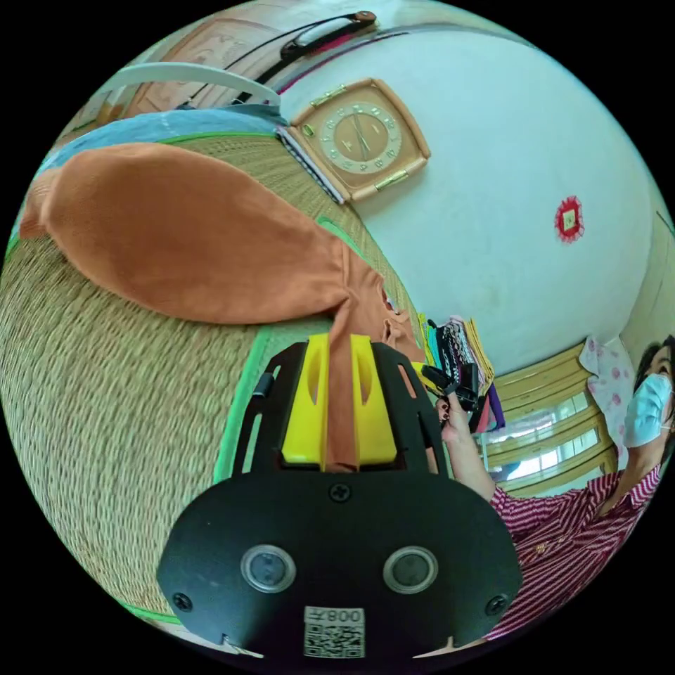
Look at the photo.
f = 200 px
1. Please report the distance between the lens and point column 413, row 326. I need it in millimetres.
1042 mm
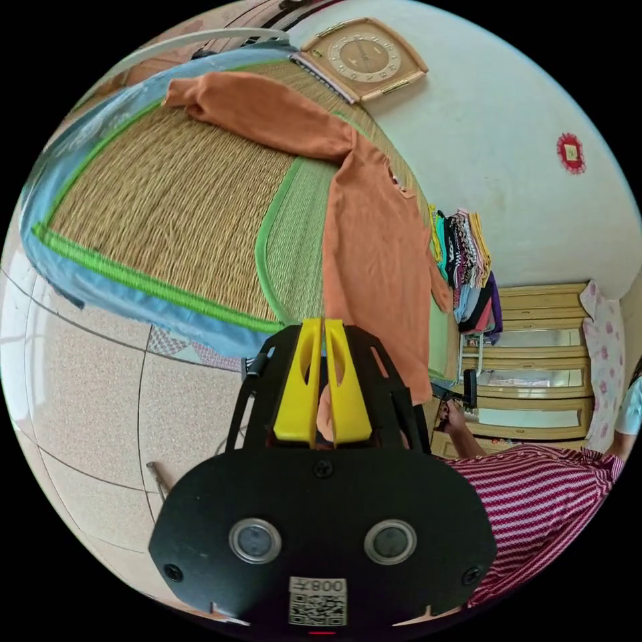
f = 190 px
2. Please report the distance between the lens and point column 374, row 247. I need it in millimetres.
492 mm
